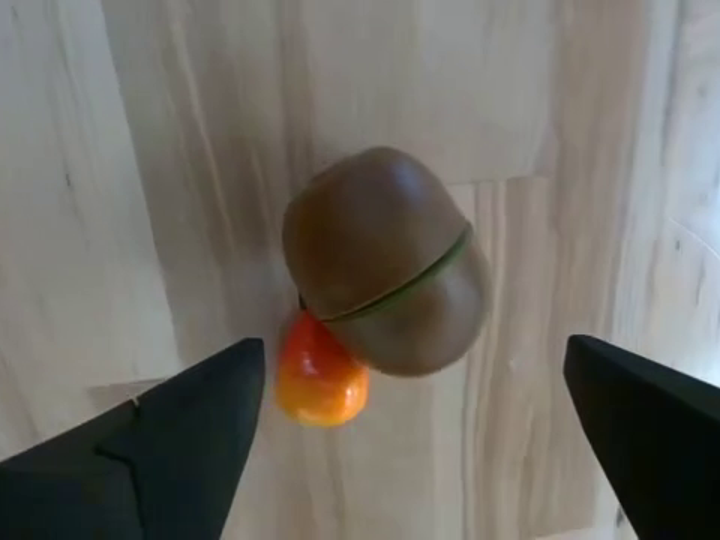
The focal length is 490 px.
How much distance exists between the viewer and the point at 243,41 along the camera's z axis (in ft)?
0.466

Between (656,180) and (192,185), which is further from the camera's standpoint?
(656,180)

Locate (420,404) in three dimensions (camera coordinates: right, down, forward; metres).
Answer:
(0.024, 0.053, 0.192)

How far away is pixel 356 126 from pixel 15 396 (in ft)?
0.472

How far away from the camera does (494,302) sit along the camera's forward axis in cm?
18.2

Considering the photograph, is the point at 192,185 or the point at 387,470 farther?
the point at 387,470

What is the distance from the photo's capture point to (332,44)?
0.146m

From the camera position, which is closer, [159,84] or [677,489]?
[677,489]

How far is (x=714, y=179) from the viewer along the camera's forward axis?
0.179 m

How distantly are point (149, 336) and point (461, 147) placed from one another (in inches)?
4.80

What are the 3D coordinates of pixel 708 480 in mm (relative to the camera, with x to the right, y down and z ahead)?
(49, 30, 66)

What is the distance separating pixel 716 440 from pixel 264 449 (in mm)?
157

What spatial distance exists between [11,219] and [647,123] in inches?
8.22

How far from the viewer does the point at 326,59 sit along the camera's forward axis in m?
0.147

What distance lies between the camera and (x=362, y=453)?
7.69 inches

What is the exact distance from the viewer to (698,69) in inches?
6.46

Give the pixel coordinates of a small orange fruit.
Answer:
(321, 372)

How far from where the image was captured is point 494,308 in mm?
183
